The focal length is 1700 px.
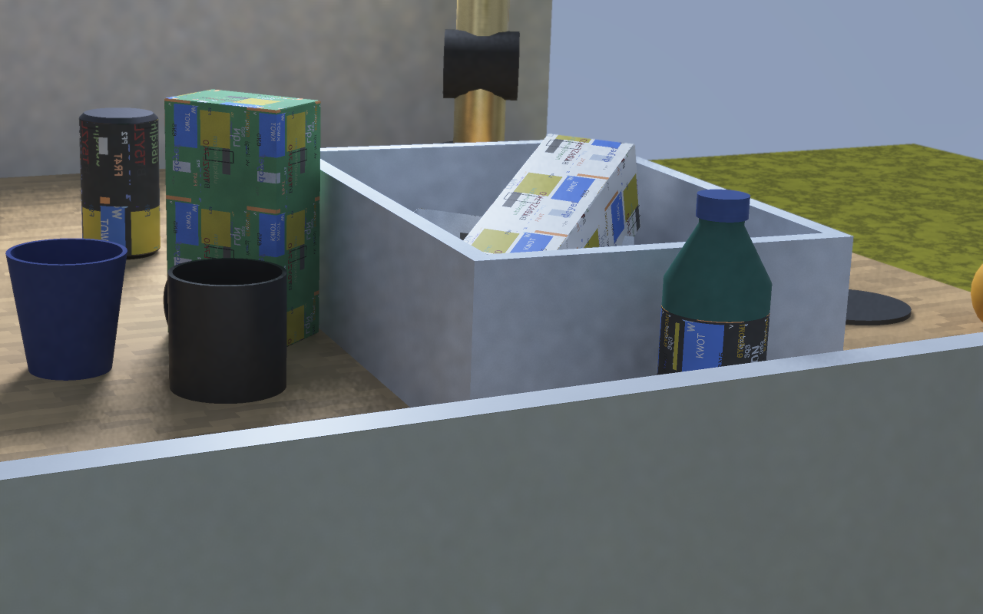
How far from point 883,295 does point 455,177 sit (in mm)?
369

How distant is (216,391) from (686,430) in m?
0.383

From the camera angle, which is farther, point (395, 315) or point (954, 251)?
point (954, 251)

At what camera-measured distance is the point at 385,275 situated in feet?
3.674

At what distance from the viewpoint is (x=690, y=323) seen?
3.132 feet

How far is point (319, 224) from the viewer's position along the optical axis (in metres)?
1.247

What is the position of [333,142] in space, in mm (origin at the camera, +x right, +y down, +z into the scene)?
(-181, -189, 1949)

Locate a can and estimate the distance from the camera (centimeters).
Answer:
(120, 178), 142.9 centimeters

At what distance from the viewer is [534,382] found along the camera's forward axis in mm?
1012

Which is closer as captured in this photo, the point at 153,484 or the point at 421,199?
the point at 153,484

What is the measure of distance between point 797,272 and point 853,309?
12.13 inches

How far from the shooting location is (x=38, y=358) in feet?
3.679

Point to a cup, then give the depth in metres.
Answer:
(67, 305), 1.103 metres

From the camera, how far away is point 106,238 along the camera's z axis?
1.442m

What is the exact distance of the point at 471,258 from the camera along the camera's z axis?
3.224ft

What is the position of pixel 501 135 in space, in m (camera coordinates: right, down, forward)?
(0.011, -0.186, 1.845)

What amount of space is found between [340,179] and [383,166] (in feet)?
0.450

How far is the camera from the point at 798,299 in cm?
107.2

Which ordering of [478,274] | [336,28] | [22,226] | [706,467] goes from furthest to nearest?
[336,28], [22,226], [478,274], [706,467]
